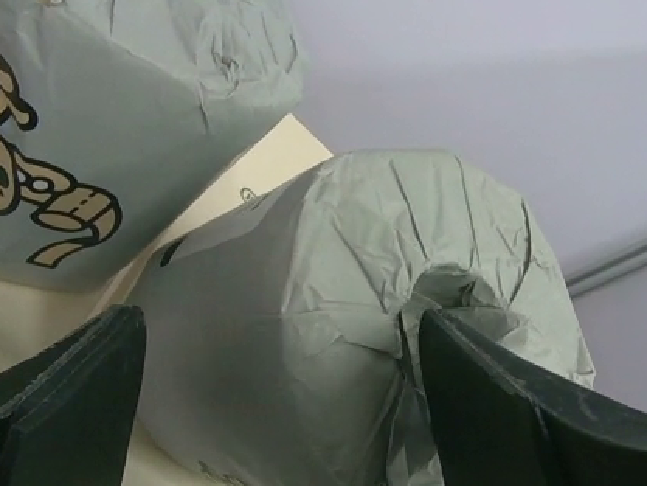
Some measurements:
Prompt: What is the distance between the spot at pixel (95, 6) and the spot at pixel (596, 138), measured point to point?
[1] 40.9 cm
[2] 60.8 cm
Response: 2

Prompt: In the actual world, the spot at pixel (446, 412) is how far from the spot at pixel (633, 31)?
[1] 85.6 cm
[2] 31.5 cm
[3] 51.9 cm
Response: 3

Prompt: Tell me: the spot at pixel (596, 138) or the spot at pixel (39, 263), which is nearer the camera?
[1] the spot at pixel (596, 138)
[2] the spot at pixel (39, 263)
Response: 2

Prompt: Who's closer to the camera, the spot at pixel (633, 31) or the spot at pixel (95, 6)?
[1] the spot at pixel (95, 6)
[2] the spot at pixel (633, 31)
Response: 1

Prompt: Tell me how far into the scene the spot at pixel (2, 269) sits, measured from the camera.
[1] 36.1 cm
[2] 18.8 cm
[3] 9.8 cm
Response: 2

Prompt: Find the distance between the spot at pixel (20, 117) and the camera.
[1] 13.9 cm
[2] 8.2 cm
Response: 1

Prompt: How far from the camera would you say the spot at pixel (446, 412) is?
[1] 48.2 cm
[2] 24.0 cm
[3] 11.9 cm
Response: 3

